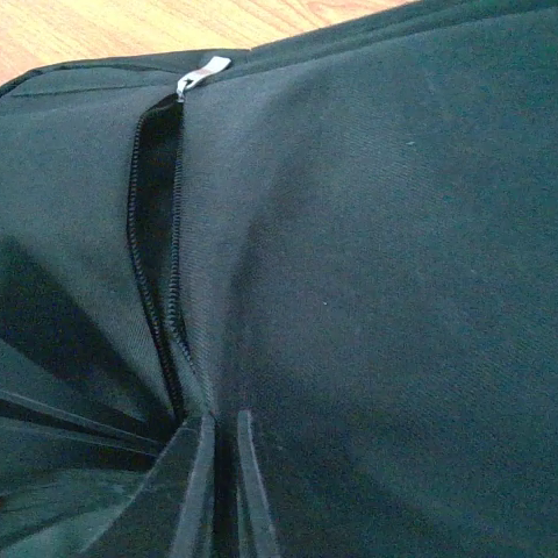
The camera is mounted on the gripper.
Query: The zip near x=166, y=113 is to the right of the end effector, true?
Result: No.
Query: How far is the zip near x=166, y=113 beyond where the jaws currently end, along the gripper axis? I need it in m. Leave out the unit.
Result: 0.11
